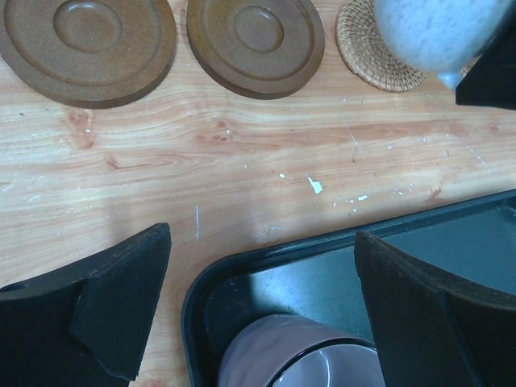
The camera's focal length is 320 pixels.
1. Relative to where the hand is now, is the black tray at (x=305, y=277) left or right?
right
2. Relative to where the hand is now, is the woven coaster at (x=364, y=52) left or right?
right
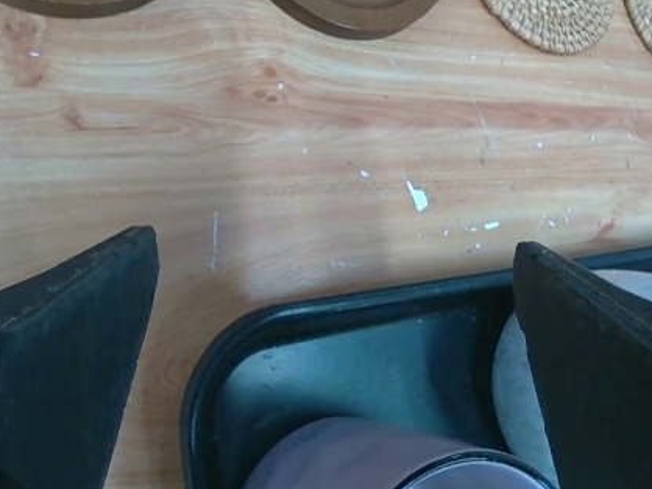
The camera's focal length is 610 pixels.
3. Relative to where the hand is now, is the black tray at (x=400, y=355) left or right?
right
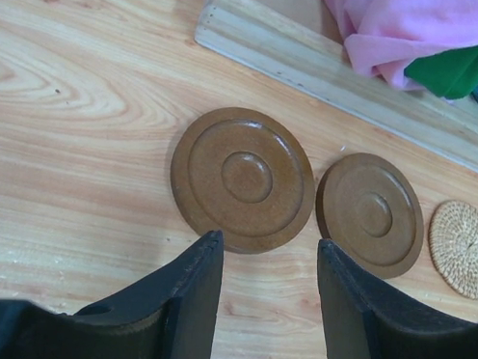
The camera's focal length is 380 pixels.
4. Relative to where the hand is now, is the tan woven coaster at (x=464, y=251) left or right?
right
